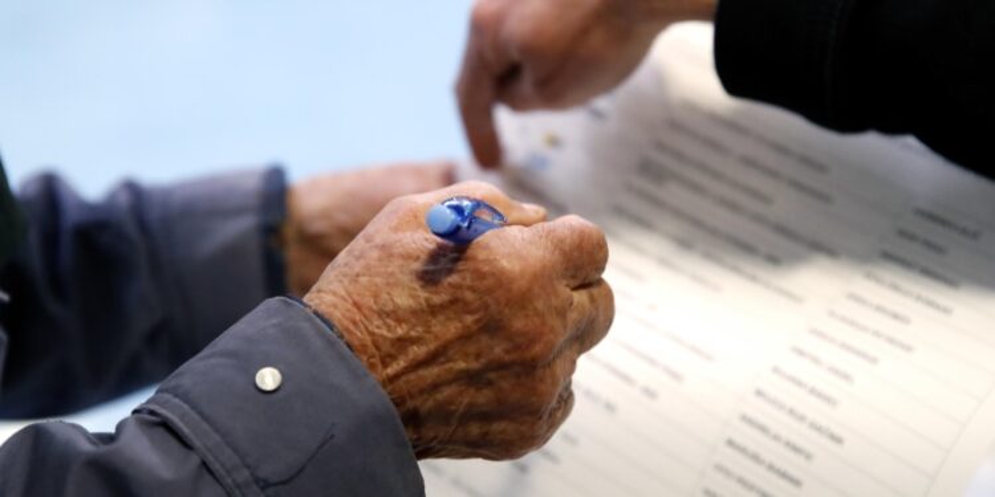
i need the depth for the surface at (507, 365)
Roughly is fine. Reply in plain English. -> The surface at (507, 365) is at a depth of 67 cm.
What's the distance from my viewpoint to the blue plastic object in hand? Roughly is fine. Reply in plain English. -> The blue plastic object in hand appears at a camera distance of 65 cm.
Which sits closer to the camera, the surface at (914, 166) or the surface at (197, 239), in this frame? Reply in plain English. -> Of the surface at (914, 166) and the surface at (197, 239), the one in front from the camera's view is the surface at (914, 166).
So how far away from us is the surface at (195, 282) in this picture? Roughly is fine. Reply in plain English. -> The z-distance from the camera to the surface at (195, 282) is 96 cm.
